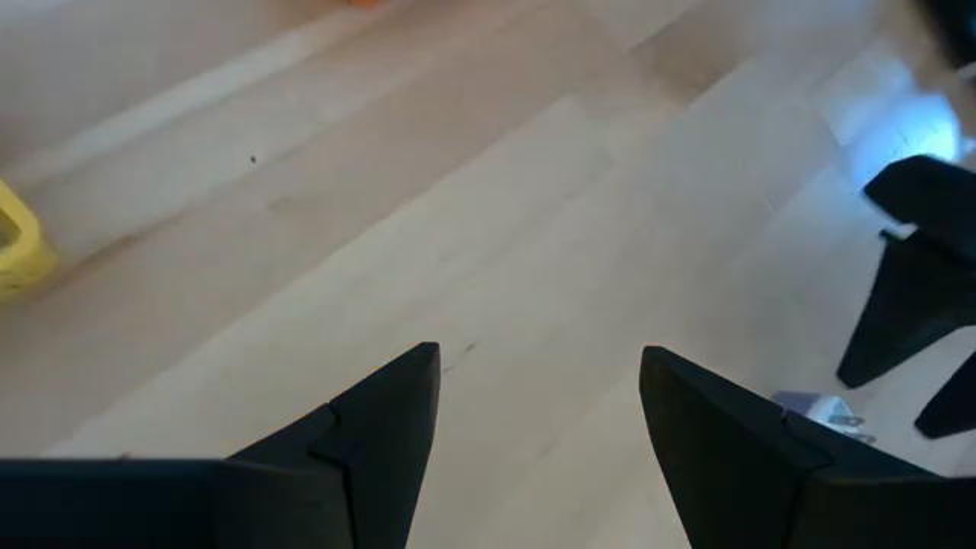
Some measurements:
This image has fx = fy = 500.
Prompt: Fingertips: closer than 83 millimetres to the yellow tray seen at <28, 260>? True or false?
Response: False

